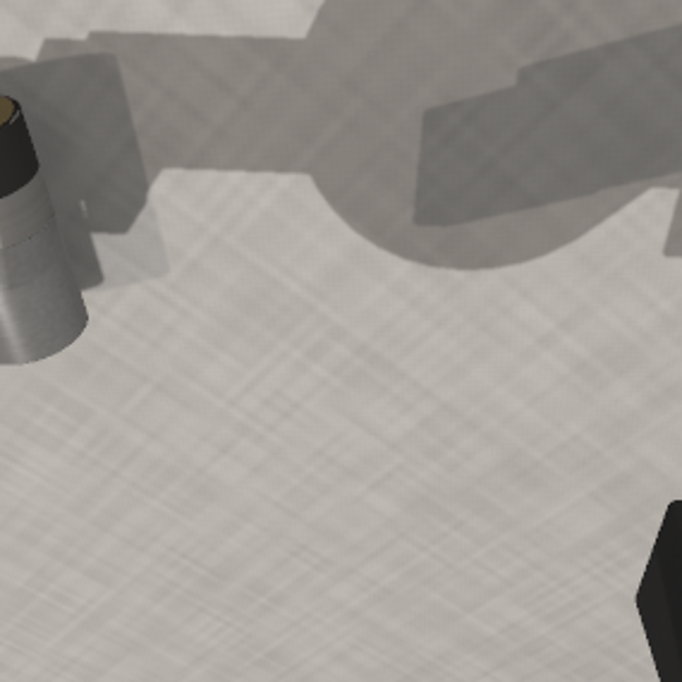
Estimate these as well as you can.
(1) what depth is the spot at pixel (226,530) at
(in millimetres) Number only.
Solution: 271
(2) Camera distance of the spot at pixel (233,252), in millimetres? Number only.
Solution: 216
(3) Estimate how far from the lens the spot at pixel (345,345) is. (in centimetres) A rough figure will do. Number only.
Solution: 23
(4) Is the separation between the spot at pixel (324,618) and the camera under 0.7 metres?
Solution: Yes.
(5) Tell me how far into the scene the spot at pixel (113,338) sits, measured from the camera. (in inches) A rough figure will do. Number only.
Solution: 9
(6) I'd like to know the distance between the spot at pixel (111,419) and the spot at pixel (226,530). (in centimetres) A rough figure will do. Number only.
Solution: 5
